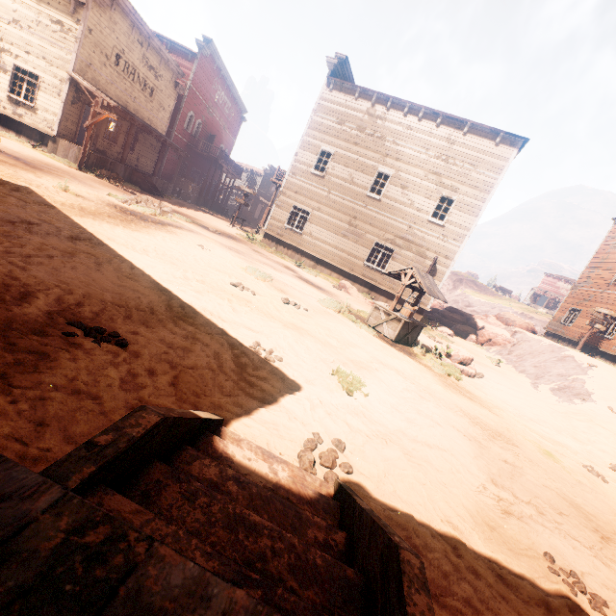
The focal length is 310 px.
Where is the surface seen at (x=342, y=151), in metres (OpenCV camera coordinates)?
(2.15, -9.83, 19.36)

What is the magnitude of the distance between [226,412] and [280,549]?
1.67m

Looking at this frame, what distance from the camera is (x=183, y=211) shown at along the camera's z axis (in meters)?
19.0

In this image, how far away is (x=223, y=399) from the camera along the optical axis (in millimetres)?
2957

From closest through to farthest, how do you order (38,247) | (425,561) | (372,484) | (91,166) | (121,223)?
1. (425,561)
2. (372,484)
3. (38,247)
4. (121,223)
5. (91,166)

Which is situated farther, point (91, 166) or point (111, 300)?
point (91, 166)

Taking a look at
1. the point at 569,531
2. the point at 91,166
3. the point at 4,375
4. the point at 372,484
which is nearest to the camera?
the point at 4,375

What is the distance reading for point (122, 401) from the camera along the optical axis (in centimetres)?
233

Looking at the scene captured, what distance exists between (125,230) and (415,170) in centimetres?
1624

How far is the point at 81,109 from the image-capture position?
16.7 meters

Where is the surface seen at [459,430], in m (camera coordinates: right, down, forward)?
(2.44, 1.98, 4.96)

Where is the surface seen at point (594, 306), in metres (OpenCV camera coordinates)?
(21.38, -0.11, 23.00)

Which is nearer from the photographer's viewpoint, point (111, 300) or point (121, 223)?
point (111, 300)

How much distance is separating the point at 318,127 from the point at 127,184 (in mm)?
12256

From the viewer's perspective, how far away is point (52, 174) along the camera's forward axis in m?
10.9

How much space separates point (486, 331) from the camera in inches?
814

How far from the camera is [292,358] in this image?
4.64 m

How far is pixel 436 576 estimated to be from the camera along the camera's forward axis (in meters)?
2.15

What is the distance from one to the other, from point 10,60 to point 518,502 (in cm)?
2533

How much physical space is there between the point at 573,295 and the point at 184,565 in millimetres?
33478

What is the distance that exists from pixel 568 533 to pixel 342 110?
71.0ft

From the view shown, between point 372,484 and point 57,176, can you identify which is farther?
point 57,176

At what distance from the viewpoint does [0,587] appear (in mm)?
572
